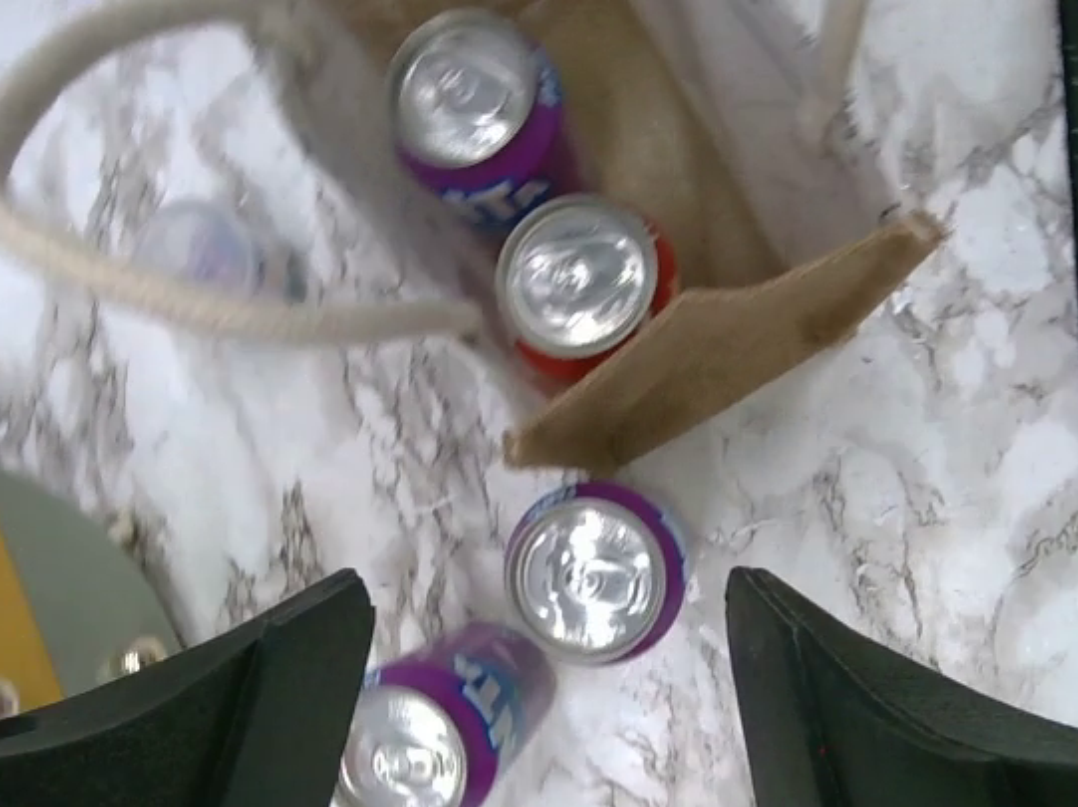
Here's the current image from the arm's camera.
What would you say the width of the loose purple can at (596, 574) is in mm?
62 millimetres.
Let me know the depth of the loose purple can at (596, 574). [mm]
262 millimetres.
